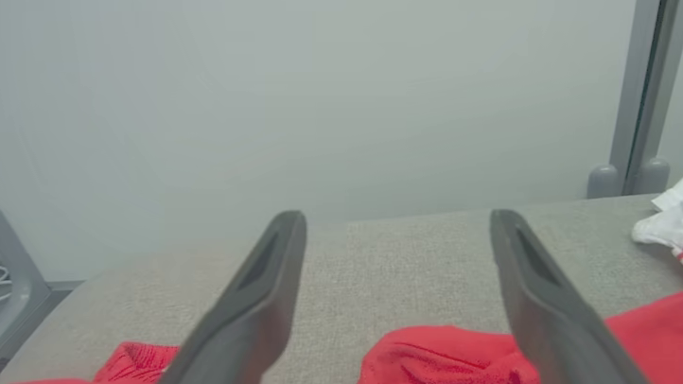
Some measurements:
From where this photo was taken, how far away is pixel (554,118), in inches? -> Roughly 22.5 in.
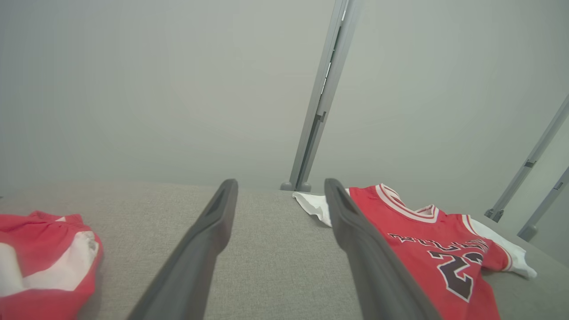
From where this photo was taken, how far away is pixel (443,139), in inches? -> Roughly 30.9 in.
